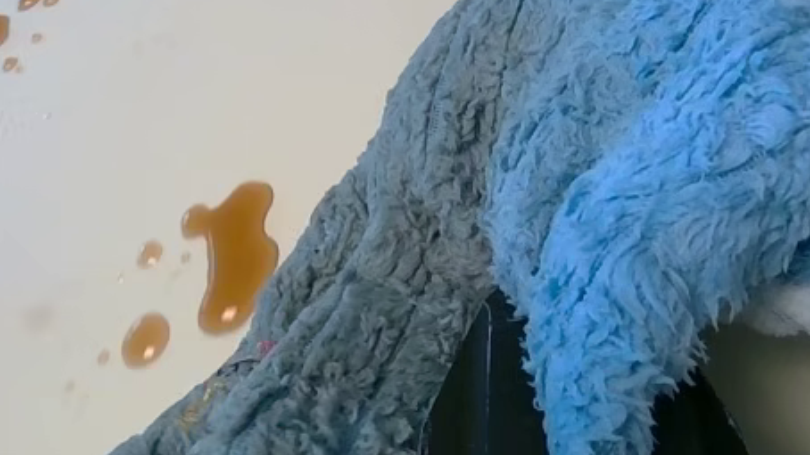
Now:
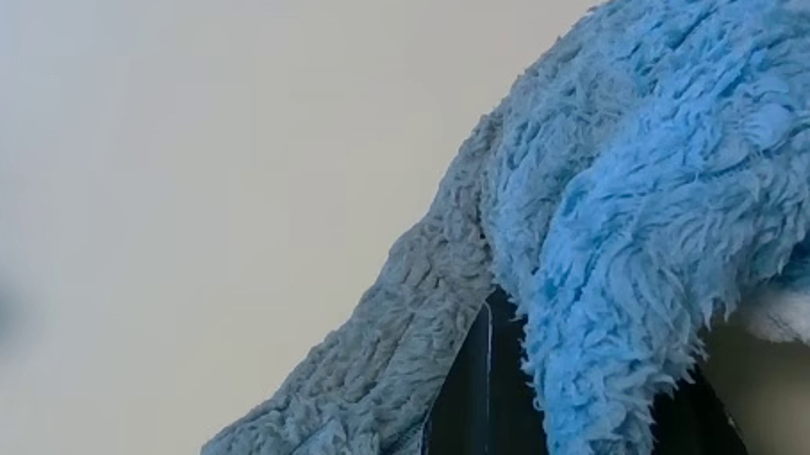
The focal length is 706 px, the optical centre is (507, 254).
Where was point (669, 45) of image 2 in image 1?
moved
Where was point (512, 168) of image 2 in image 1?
moved
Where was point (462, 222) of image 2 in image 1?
moved
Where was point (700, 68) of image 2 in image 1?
moved
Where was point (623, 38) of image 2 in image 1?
moved
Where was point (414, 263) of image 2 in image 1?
moved
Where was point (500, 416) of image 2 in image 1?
on the gripper
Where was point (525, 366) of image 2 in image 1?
on the gripper
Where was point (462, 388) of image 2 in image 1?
on the gripper
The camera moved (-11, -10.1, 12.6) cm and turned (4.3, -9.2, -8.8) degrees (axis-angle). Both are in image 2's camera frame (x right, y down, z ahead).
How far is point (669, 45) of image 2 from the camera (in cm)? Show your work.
Same point in image 1: it moved, so can't triangulate
Estimated depth: about 9.6 cm
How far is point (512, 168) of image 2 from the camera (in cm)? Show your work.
Same point in image 1: it moved, so can't triangulate
Estimated depth: about 10.2 cm
